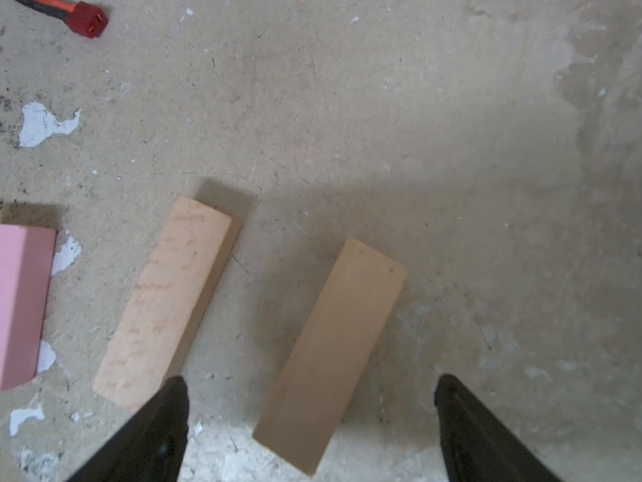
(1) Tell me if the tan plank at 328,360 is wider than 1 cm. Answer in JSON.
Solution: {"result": true}
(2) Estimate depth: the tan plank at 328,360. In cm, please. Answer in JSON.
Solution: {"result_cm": 11.2}
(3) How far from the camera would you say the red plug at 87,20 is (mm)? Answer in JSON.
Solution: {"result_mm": 143}
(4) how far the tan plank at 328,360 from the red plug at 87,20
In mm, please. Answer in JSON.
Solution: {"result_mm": 173}
